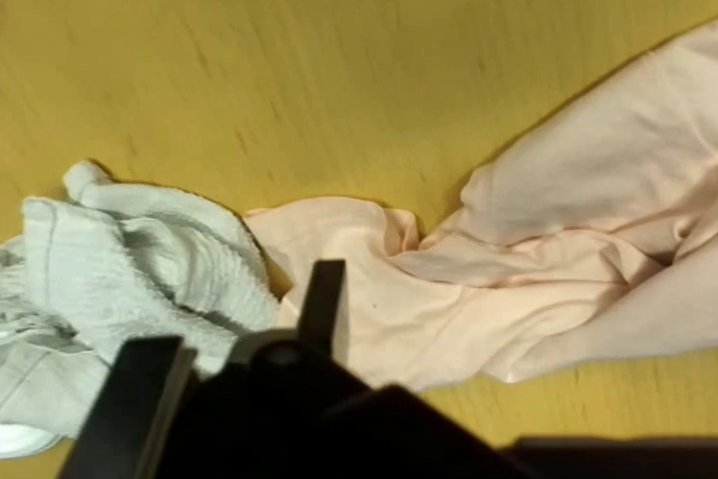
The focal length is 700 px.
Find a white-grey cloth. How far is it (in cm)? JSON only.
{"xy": [132, 260], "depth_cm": 36.6}
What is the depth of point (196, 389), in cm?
11.1
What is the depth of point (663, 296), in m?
0.341
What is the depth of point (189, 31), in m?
0.339
